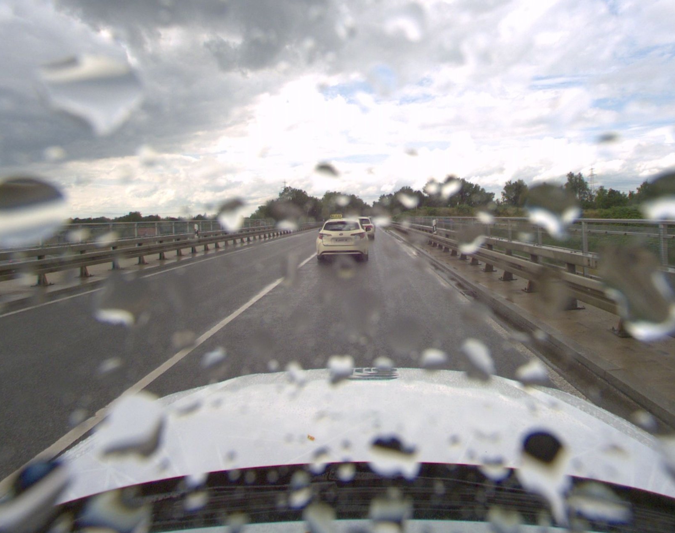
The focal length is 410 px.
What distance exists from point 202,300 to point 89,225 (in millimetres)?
10536

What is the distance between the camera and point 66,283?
9799 millimetres

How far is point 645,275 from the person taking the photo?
4.15 metres

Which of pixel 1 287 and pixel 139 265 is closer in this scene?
pixel 1 287

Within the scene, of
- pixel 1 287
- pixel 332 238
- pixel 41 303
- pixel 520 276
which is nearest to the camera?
pixel 520 276

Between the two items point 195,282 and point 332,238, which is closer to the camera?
point 195,282

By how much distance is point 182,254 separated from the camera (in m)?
16.3

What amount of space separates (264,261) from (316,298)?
7.19 m

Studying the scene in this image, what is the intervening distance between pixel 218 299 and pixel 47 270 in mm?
4246

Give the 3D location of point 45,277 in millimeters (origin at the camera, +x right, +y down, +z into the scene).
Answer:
(-6484, 193, 9603)

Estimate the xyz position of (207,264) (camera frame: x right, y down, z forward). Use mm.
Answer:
(-4221, -123, 13789)

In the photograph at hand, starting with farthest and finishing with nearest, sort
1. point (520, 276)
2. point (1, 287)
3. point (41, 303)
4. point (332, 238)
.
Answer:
point (332, 238)
point (1, 287)
point (41, 303)
point (520, 276)

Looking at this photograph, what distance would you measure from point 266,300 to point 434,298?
306cm

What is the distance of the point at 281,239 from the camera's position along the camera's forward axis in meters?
28.0

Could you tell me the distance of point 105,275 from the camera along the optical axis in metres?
11.1

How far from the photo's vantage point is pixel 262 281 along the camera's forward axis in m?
10.1

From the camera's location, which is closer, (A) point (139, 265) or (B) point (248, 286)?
(B) point (248, 286)

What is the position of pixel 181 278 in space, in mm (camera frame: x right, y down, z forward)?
(-3931, 266, 10775)

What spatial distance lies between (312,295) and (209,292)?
2.41 meters

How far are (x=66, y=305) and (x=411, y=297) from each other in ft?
20.1

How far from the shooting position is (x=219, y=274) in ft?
36.5

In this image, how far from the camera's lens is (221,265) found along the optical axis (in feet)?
44.4

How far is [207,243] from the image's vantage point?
18015mm
